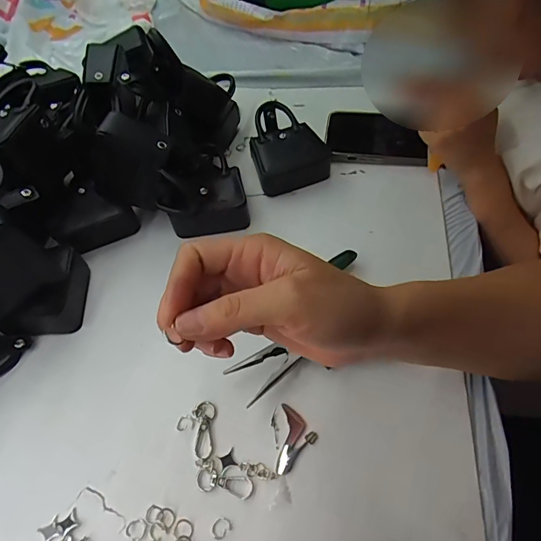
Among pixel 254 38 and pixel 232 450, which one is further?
pixel 254 38

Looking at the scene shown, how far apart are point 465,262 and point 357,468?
20.8 cm

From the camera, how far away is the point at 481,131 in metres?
0.387

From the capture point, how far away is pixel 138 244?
1.361 feet

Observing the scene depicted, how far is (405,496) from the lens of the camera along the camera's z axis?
268 millimetres

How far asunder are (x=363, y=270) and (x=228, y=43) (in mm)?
471

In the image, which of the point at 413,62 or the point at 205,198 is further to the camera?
the point at 413,62

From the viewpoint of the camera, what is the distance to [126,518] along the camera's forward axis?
270 mm

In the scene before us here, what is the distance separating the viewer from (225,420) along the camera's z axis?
0.303m

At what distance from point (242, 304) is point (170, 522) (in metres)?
0.175

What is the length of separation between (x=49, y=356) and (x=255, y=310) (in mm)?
243

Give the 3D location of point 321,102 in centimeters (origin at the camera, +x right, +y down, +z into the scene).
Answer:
(6.8, -22.2, 53.1)

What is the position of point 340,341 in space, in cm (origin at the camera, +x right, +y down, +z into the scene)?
(3.6, 3.6, 20.4)

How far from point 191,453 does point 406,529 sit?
0.495 ft

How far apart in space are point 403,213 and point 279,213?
0.487ft

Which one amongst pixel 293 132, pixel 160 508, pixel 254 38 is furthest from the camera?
pixel 254 38

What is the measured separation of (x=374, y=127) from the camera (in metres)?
0.450

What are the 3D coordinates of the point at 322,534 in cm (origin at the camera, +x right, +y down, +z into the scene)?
(3.4, 16.9, 25.8)

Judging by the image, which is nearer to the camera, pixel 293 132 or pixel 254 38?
pixel 293 132

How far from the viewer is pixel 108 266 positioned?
1.293 ft

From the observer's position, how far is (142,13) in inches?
25.90

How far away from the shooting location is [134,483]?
28.2cm

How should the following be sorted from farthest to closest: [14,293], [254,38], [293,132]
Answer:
[254,38]
[293,132]
[14,293]
